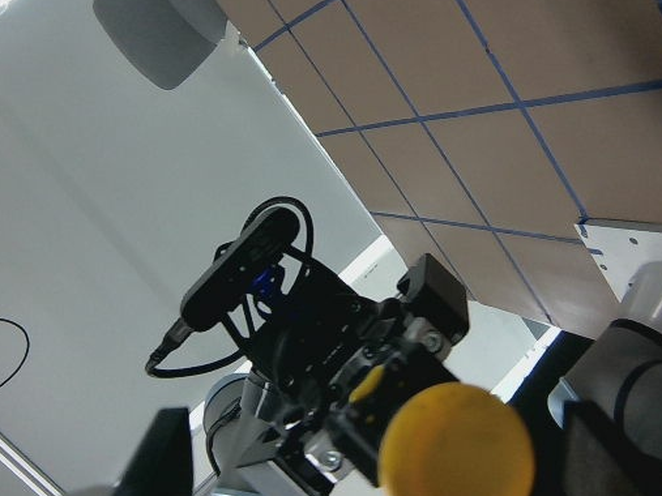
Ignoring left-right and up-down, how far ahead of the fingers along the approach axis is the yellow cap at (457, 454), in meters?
0.023 meters.
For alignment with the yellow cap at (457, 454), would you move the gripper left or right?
Right.
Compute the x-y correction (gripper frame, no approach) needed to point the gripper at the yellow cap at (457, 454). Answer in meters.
Right by 0.028 meters, down by 0.023 meters.
